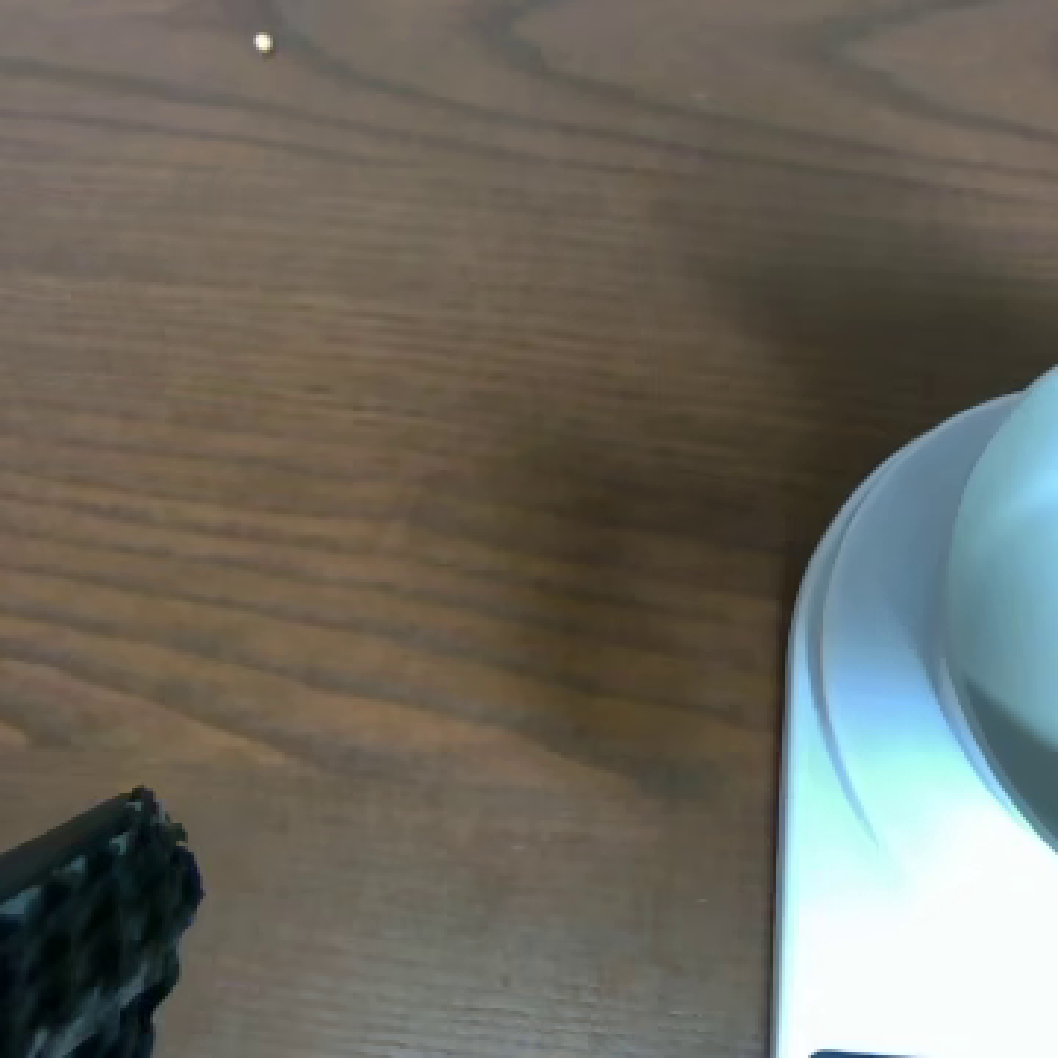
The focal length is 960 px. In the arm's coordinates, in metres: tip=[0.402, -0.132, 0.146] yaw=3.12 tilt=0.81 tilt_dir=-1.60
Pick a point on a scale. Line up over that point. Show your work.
Scale: pixel (924, 886)
Going straight down, the gripper lands at: (631, 875)
Offset right in the picture ≈ 0.065 m
Offset up in the picture ≈ -0.002 m
Picture right, in the arm's axes = (cos(yaw), sin(yaw)) = (cos(3.12), sin(3.12)) = (-1.000, 0.022)
Picture up, in the arm's axes = (-sin(yaw), cos(yaw)) = (-0.022, -1.000)
Move = offset right · picture right + offset up · picture up = 0.065 · (-1.000, 0.022) + (-0.002) · (-0.022, -1.000) = (-0.065, 0.003) m
New position = tip + move = (0.402, -0.132) + (-0.065, 0.003) = (0.337, -0.129) m
Distance to move = √((-0.065)² + 0.003²) = 0.065 m
Lined up already (within 0.02 m)? 0.065 ≥ 0.02, so no
